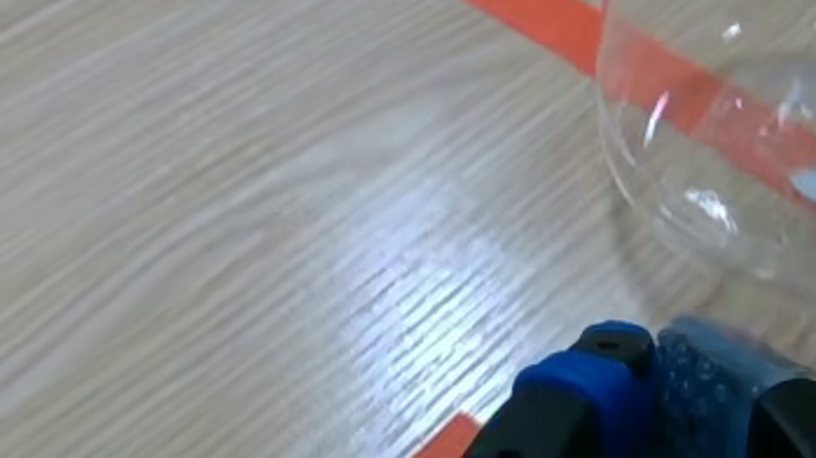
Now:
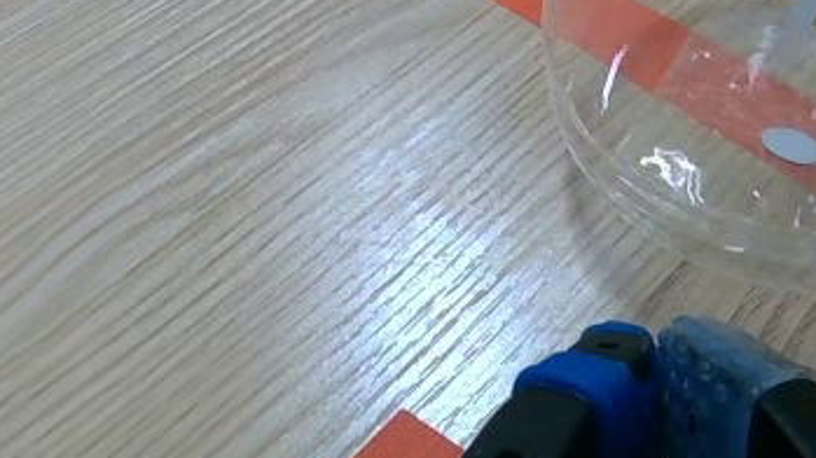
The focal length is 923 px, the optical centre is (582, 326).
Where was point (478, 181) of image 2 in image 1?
[530, 208]
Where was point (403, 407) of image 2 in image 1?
[461, 410]
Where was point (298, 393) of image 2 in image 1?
[364, 395]
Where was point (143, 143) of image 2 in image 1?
[222, 166]
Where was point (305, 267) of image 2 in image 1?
[370, 282]
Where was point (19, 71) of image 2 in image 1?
[109, 98]
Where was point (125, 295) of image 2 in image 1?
[205, 302]
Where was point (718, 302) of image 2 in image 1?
[750, 325]
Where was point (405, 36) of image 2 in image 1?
[463, 77]
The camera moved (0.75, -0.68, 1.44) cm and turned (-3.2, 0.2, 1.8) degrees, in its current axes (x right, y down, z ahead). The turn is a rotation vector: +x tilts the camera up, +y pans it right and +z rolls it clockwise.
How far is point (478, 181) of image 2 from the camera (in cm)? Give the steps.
Match in image 1: (530, 208)
Lens distortion: small
Without the rotation = (530, 208) rotated by (3.2, -0.2, -1.8) degrees = (522, 157)
Shift in x = 522 - 478 = 44 px
Pixels from centre = 522 - 582 = -60 px
Depth = (focal length * move right - pixels from centre * move ahead) / shift = (923 * 0.75 - (-60) * 1.44) / 44 = (692.25 - (-86.4)) / 44 = 778.65 / 44 = 17.7 cm
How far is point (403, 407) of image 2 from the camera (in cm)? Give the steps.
Match in image 1: (461, 410)
Lens distortion: small
Without the rotation = (461, 410) rotated by (3.2, -0.2, -1.8) degrees = (460, 362)
Shift in x = 460 - 403 = 57 px
Pixels from centre = 460 - 582 = -122 px
Depth = (focal length * move right - pixels from centre * move ahead) / shift = (923 * 0.75 - (-122) * 1.44) / 57 = (692.25 - (-175.68)) / 57 = 867.93 / 57 = 15.2 cm
